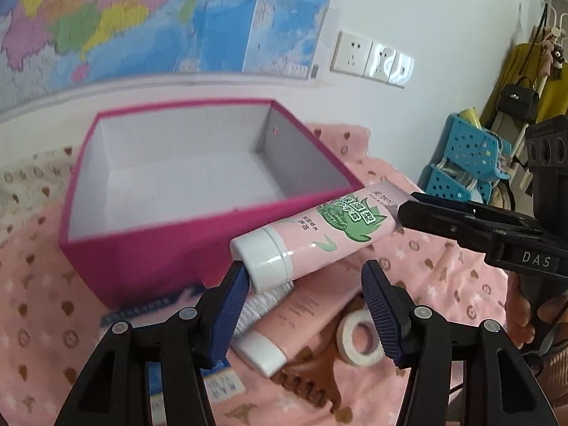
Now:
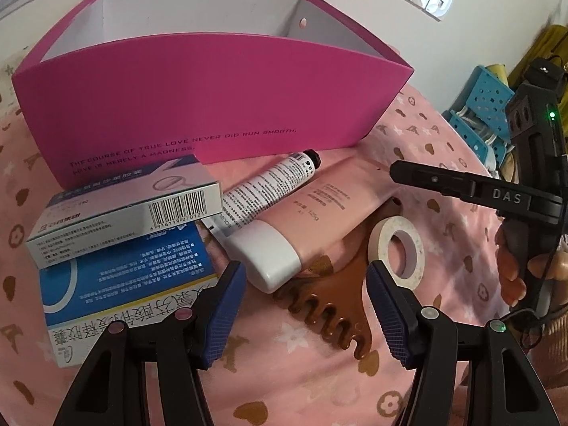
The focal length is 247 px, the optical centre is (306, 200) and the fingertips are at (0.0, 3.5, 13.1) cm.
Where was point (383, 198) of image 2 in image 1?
[352, 293]
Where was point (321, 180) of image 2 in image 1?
[299, 291]
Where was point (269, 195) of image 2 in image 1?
[261, 309]
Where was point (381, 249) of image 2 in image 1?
[345, 338]
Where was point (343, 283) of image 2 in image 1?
[319, 364]
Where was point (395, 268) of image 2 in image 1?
[363, 347]
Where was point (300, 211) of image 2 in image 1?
[283, 322]
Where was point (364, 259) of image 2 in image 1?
[334, 347]
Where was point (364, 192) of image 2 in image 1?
[335, 294]
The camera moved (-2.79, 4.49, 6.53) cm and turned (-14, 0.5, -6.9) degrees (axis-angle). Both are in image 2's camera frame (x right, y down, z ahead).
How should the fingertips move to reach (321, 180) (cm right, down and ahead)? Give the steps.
In image 1: (299, 291)
Lens distortion: too large to triangulate
Depth by eye ≈ 17.3 cm
Right of the camera = (x - centre x) · depth / focal length = (321 - 306) · 17.3 / 247 = 1.1 cm
Down from the camera = (y - centre y) · depth / focal length = (180 - 200) · 17.3 / 247 = -1.4 cm
From the fingertips = (right, down, depth) - fingertips = (1.1, -1.4, 17.3) - (0.0, 3.5, 13.1) = (1.1, -4.9, 4.2) cm
Is that point where the fingertips would close? no
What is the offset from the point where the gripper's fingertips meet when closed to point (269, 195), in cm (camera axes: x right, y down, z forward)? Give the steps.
In image 1: (261, 309)
Lens distortion: too large to triangulate
Depth by eye ≈ 16.1 cm
Right of the camera = (x - centre x) · depth / focal length = (269 - 306) · 16.1 / 247 = -2.4 cm
Down from the camera = (y - centre y) · depth / focal length = (195 - 200) · 16.1 / 247 = -0.3 cm
From the fingertips = (right, down, depth) - fingertips = (-2.4, -0.3, 16.1) - (0.0, 3.5, 13.1) = (-2.4, -3.8, 3.0) cm
Is that point where the fingertips would close? no
